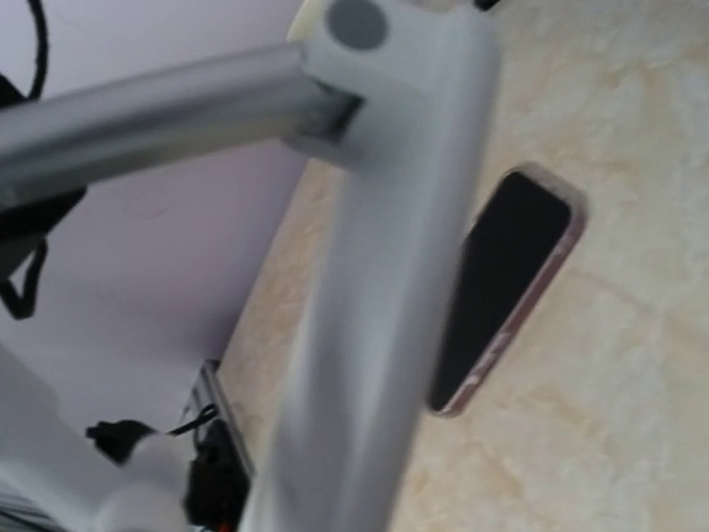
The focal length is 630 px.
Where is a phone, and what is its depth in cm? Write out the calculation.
Location: (529, 224)
Opposite edges: (435, 373), (559, 179)
Apparent span = √((559 − 435)² + (373 − 179)²) = 230 px
Actual span ≈ 13.7 cm
Depth = focal length × actual span / apparent span = 630 × 13.7 / 230 = 37.5 cm
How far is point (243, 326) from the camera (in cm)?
71.1
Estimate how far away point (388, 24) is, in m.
0.081
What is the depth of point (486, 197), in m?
0.403
